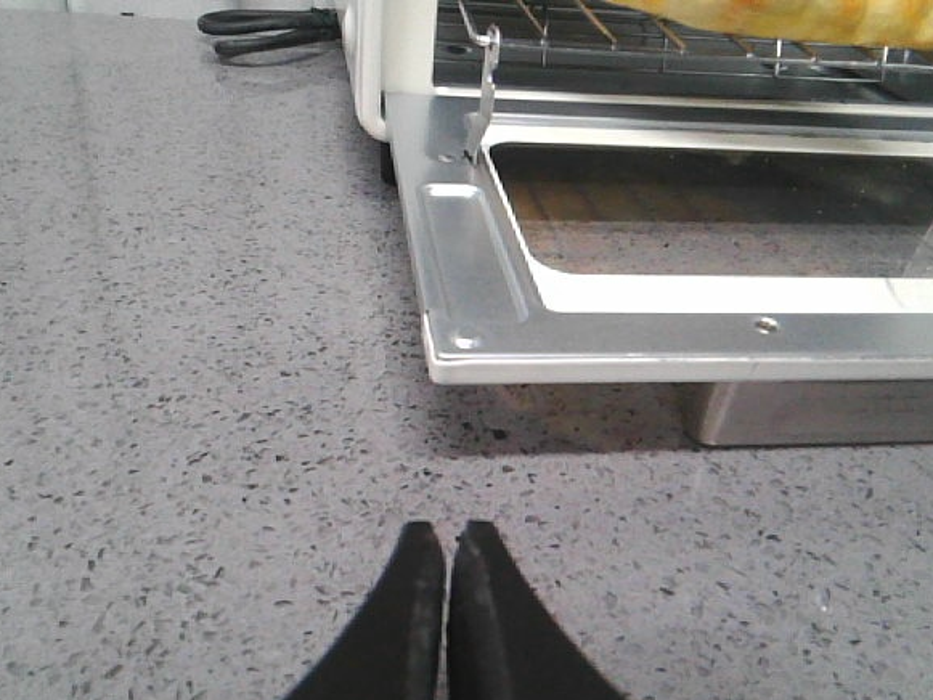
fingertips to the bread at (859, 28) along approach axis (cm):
17.7
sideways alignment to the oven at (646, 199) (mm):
87 to the right
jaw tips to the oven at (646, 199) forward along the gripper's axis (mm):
242
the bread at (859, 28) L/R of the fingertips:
right
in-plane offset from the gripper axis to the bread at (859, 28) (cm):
13.3 to the right, then 8.0 up
